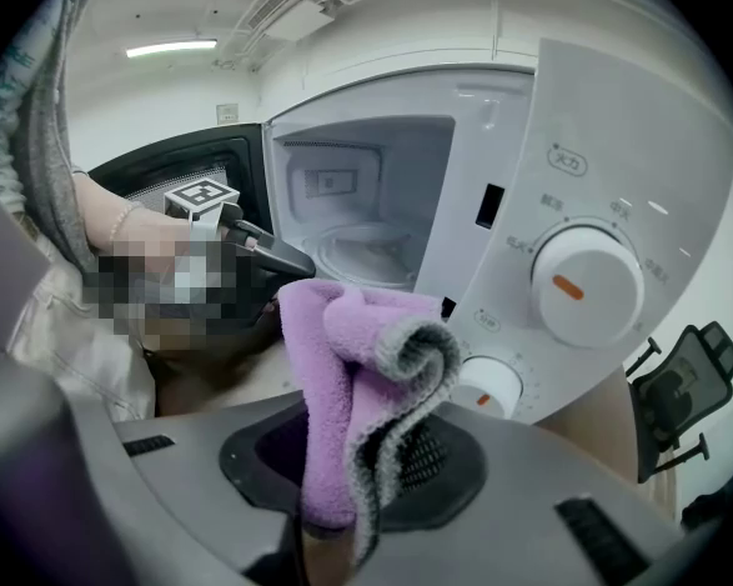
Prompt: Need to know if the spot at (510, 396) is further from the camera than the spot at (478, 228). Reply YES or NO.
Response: NO

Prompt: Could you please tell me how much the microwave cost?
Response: I'm sorry, but the microwave's price can't be told from this photo.

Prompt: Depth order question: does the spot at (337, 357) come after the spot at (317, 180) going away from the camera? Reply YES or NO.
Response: NO

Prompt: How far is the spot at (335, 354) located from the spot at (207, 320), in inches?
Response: 6.4in

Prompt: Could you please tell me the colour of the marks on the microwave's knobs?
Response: They are orange.

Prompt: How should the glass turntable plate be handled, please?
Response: Gently, keeping it level with both hands.

